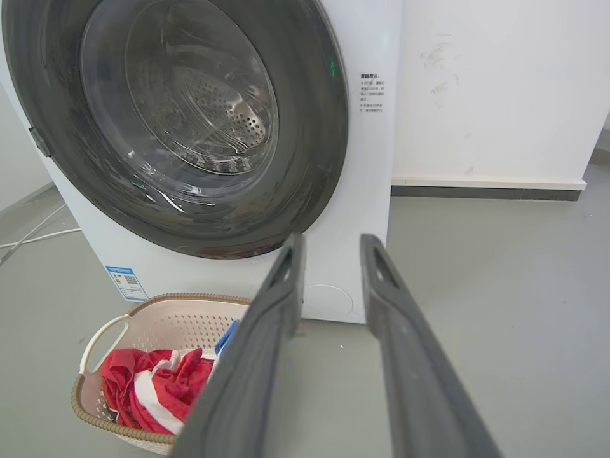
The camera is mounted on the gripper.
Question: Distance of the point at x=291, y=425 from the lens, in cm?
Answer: approximately 54.3 centimeters

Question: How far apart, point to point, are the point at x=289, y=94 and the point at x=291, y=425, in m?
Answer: approximately 0.526 meters

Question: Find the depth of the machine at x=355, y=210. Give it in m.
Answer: approximately 0.493 meters

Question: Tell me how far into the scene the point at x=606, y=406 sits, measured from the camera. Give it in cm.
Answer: approximately 49.7 centimeters

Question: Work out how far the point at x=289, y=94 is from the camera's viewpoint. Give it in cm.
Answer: approximately 38.6 centimeters

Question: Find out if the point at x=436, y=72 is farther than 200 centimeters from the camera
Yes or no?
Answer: no

